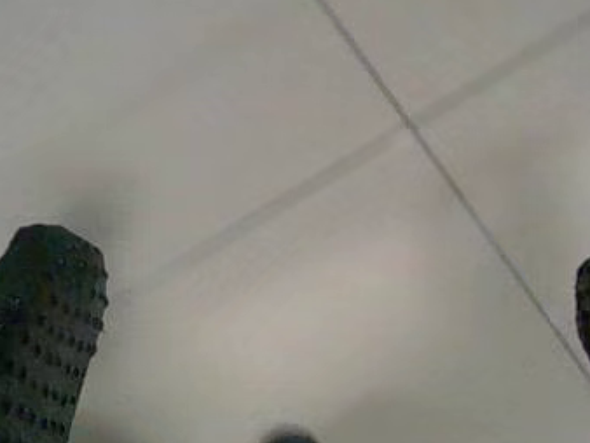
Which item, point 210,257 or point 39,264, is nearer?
point 39,264

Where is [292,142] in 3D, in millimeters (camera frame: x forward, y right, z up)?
(677, -3, 76)

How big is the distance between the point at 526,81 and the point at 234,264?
33.3 cm

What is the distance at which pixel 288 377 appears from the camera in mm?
628

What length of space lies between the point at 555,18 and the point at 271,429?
1.598ft

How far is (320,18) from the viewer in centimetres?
70.7

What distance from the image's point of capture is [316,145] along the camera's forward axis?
675 millimetres

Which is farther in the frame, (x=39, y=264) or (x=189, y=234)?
(x=189, y=234)

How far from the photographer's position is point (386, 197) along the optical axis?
66.0 centimetres

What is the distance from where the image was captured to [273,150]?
26.60 inches

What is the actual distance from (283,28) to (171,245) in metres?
0.245

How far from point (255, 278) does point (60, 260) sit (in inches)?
22.26

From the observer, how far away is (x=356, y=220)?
65.7cm

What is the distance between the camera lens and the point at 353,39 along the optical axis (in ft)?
2.297

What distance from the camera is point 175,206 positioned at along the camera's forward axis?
669 millimetres

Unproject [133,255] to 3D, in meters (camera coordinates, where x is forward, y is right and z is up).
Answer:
(0.660, -0.151, -0.032)

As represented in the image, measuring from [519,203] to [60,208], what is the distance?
1.430ft

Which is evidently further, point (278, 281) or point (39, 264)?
point (278, 281)

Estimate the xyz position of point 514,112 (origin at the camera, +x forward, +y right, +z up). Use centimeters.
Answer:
(67.4, 21.1, 10.5)

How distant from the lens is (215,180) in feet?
2.207
